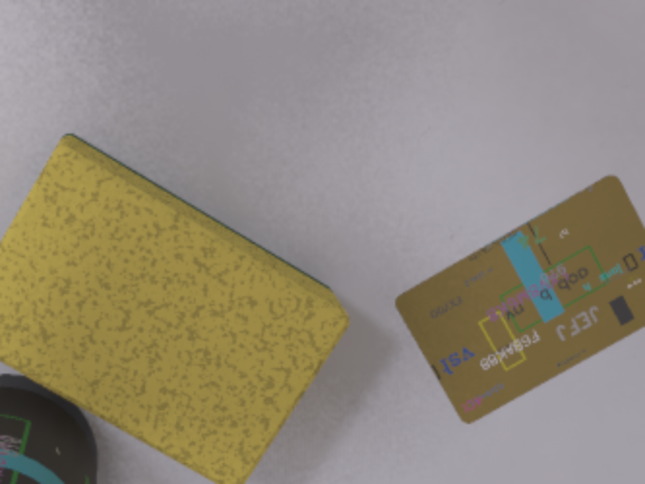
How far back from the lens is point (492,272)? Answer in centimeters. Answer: about 43.8 cm
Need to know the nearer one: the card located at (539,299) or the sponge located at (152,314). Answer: the sponge
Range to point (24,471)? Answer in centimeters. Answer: about 34.3 cm
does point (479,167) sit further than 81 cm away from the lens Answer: no
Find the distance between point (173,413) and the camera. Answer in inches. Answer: about 15.4 in
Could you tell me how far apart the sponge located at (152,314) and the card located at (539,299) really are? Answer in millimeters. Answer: about 139 mm
